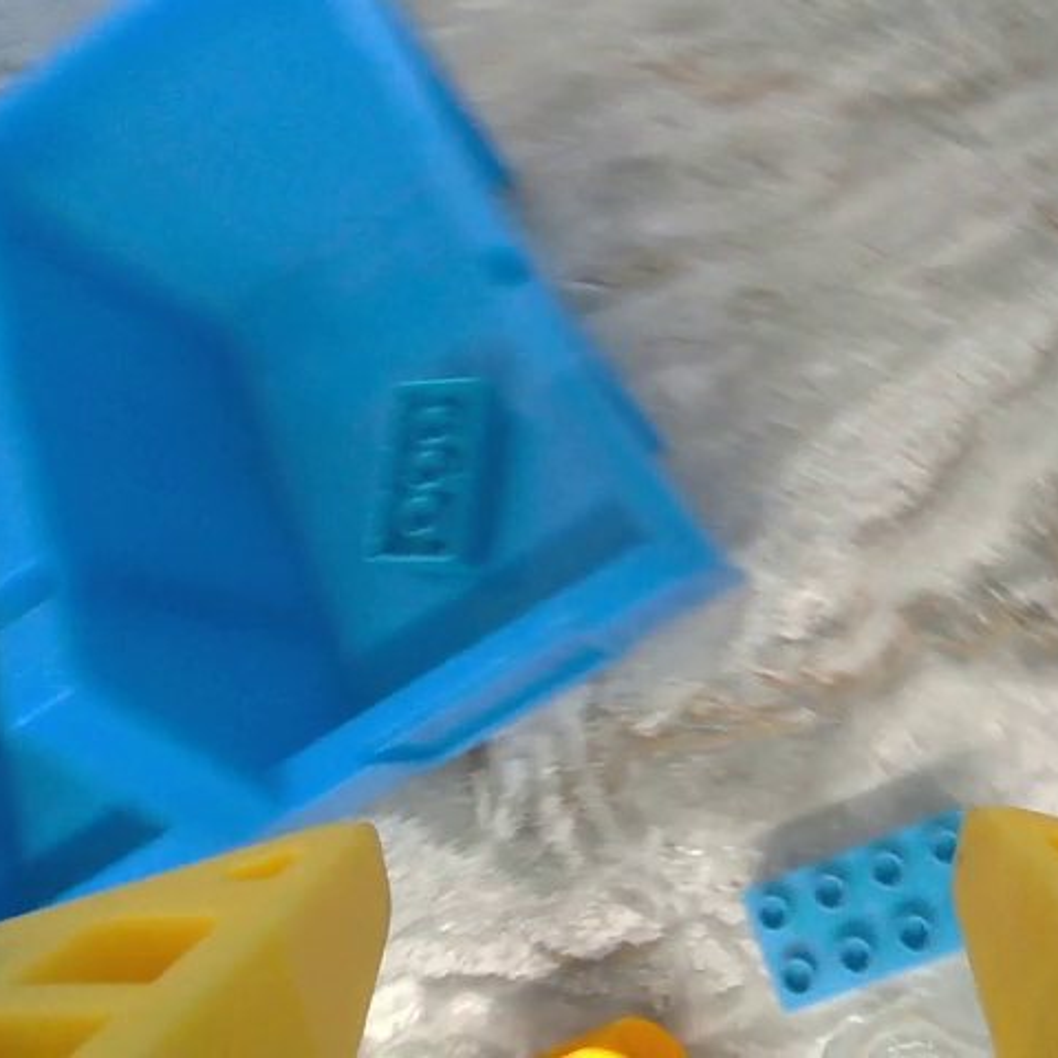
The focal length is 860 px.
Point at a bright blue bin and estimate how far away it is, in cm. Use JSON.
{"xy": [232, 232], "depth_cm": 33.0}
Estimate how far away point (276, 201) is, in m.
0.328
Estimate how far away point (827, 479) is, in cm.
27.4
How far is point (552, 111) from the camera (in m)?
0.348
